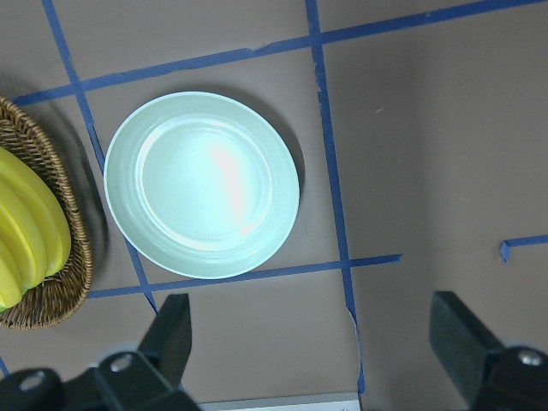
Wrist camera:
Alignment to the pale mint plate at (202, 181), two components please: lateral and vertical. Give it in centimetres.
Left 9.8 cm, up 0.8 cm
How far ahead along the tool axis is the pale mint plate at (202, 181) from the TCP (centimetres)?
26.1 cm
